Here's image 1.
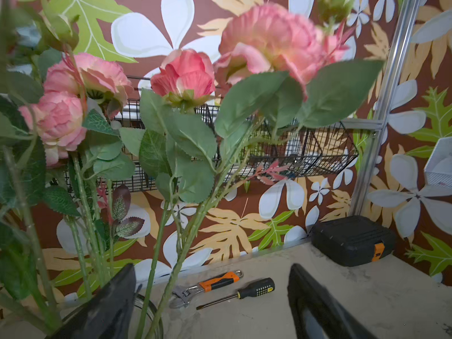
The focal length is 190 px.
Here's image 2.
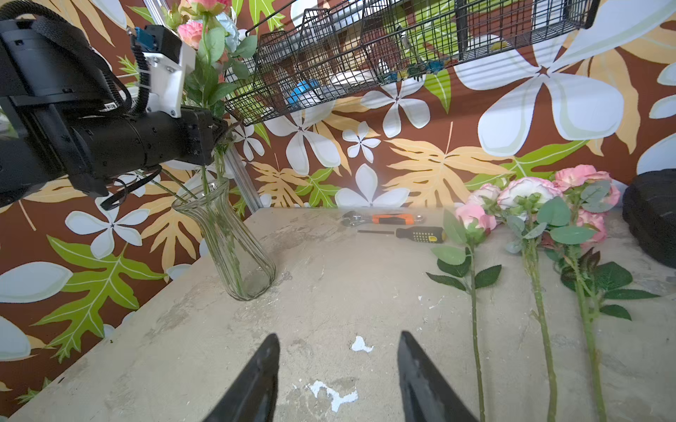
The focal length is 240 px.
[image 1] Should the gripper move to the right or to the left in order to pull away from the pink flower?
right
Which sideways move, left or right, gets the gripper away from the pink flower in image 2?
left
